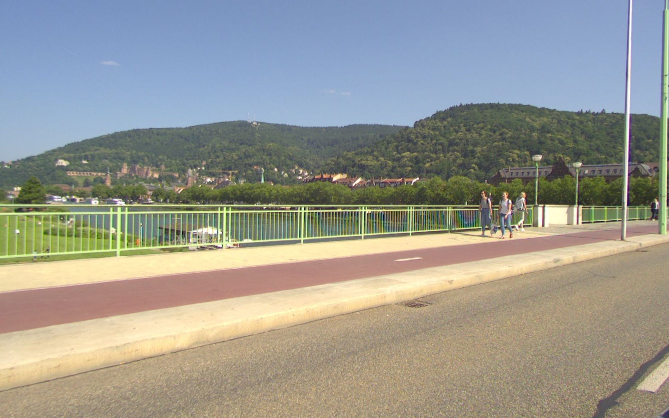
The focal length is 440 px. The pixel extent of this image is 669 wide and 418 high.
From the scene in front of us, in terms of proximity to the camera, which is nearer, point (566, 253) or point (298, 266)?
point (298, 266)

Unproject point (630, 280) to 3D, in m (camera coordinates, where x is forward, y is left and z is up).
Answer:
(8.91, -5.77, -1.34)

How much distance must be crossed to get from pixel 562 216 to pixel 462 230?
10.8 meters

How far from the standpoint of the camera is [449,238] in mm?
14931

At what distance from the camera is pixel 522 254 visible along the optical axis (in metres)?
11.3

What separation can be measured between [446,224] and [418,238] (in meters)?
2.95

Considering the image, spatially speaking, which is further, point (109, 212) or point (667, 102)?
point (667, 102)

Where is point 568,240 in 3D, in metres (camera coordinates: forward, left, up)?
(15.61, -8.05, -1.04)

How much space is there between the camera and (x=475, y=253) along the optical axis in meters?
11.0

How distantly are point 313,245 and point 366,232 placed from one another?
2781 mm

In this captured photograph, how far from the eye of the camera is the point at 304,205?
40.3 ft

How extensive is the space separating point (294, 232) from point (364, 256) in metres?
2.66

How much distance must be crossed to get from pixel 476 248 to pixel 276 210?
5.48m

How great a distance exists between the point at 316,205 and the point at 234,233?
270 cm

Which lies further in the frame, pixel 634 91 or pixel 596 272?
pixel 634 91

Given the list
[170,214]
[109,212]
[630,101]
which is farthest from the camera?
[630,101]

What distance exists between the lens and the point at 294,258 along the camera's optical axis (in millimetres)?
9299

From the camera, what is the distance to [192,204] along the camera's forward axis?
394 inches

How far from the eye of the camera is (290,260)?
9031 mm

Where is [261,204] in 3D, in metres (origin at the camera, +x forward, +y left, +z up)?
(11.25, 1.88, 0.11)

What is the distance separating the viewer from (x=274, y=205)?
1154cm

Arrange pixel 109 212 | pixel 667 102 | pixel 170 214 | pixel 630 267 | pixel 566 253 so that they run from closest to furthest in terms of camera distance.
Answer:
pixel 109 212 → pixel 170 214 → pixel 630 267 → pixel 566 253 → pixel 667 102

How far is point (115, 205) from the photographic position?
349 inches
